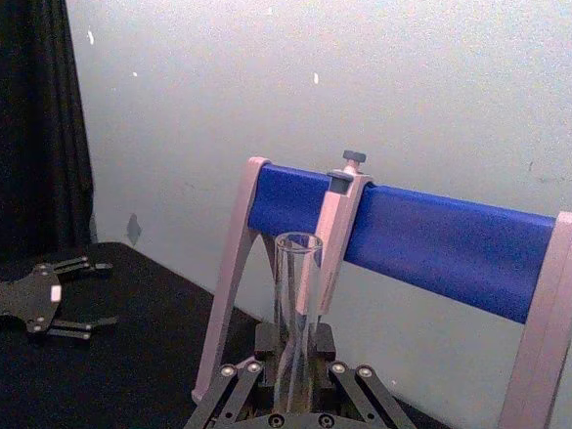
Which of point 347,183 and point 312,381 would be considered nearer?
point 312,381

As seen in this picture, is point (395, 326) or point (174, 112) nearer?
point (395, 326)

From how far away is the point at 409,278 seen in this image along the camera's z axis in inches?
11.38

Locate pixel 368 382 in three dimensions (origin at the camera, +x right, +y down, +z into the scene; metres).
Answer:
(0.028, 0.057, 0.131)

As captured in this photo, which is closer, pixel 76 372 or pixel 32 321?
pixel 32 321

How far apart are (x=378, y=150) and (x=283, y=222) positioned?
0.458 feet

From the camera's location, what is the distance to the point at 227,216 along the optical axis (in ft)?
2.049

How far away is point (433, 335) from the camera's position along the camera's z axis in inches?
16.48

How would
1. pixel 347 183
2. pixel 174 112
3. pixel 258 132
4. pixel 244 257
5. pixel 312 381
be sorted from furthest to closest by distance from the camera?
pixel 174 112
pixel 258 132
pixel 244 257
pixel 347 183
pixel 312 381

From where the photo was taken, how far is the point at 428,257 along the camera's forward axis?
28.1 centimetres

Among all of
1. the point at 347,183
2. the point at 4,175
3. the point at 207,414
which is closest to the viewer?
the point at 207,414

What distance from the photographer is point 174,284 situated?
0.701 meters

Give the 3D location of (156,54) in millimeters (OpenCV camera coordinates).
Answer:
(-228, -283, 669)

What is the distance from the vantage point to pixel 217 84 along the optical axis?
579 millimetres

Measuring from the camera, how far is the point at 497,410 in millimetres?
389

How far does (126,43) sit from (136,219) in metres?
0.357

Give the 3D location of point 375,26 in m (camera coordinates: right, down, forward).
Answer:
(0.093, -0.195, 0.399)

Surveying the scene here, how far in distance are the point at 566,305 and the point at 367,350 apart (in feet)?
0.946

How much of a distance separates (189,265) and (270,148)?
31.6 centimetres

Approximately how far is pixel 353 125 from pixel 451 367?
28.4cm

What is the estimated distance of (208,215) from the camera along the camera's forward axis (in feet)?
2.155

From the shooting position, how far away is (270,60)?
1.644 ft

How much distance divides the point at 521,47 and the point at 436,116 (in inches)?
3.38
